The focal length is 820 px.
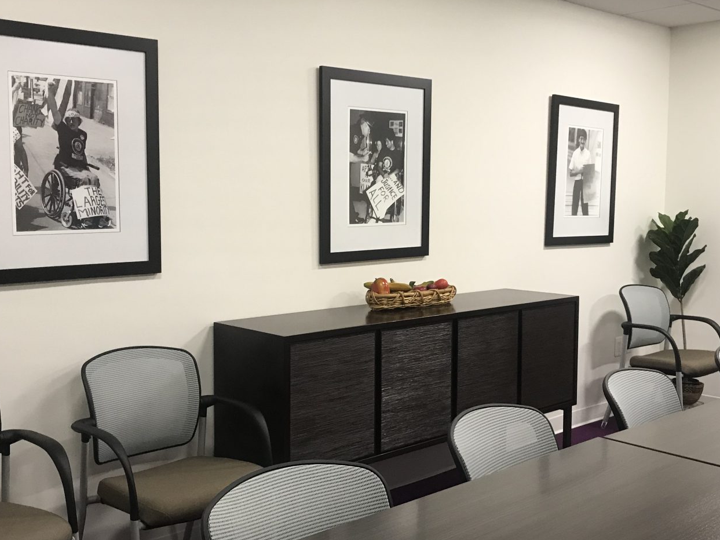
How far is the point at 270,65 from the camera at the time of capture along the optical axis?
145 inches

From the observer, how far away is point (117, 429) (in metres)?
3.12

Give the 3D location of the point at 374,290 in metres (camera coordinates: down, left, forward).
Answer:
(0.10, -0.07, 3.89)

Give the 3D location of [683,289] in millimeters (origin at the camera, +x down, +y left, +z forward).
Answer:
(142, -2291, 5828)

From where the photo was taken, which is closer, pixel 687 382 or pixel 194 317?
pixel 194 317

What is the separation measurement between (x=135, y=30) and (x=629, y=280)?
13.2 ft

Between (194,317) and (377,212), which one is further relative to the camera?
(377,212)

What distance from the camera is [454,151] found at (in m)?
4.57

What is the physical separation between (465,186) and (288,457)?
2.07 m

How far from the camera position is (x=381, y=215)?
4.19 meters

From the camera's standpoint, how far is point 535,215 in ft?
16.8

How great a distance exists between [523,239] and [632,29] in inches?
72.8

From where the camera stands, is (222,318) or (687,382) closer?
(222,318)

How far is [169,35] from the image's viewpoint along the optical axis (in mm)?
3341

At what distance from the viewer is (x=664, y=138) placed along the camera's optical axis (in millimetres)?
6094

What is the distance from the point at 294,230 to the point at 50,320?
1204 millimetres

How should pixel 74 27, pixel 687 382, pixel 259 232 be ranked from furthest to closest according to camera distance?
pixel 687 382 > pixel 259 232 > pixel 74 27

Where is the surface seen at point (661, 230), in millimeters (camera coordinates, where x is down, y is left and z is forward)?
(-275, -2129, 5825)

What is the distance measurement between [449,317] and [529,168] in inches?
62.4

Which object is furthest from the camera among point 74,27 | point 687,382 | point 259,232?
point 687,382

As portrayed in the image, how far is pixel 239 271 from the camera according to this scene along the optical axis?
3.64 metres

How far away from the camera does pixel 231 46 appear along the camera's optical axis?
3537 mm

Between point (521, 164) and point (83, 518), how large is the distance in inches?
127
